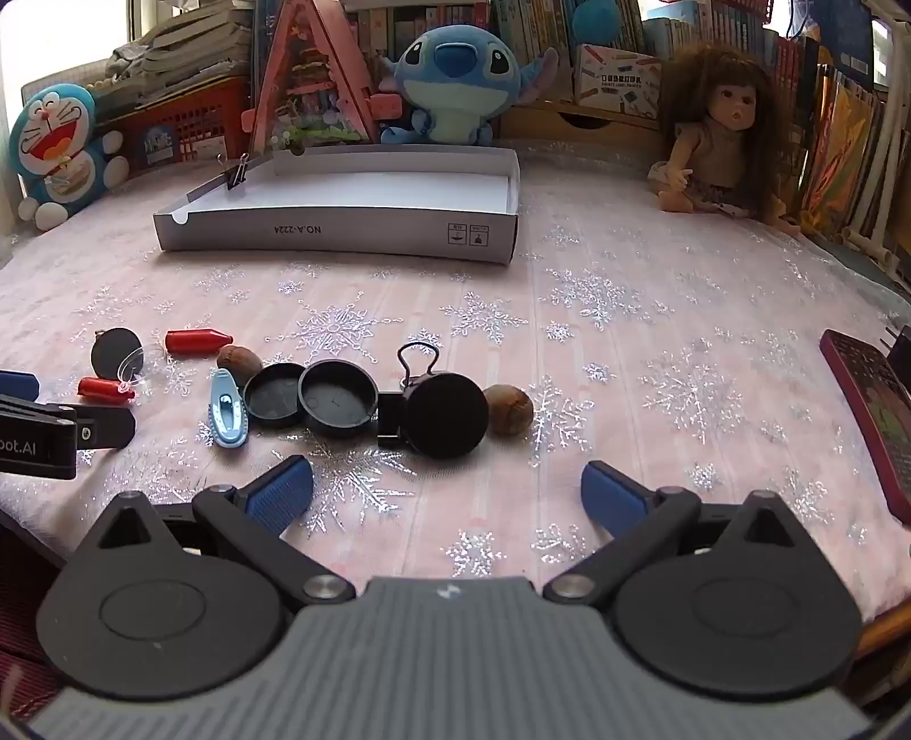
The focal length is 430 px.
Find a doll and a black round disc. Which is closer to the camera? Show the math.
Doll: at (719, 119), depth ~ 37.3 cm
Black round disc: at (444, 417), depth ~ 15.6 cm
Depths: 15.6 < 37.3
Answer: black round disc
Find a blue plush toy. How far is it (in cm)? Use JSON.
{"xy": [460, 75], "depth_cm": 39.2}
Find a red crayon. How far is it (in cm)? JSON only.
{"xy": [191, 342], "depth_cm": 19.8}
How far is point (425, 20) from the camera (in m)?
0.47
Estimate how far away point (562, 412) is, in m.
0.18
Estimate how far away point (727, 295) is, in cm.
26.9
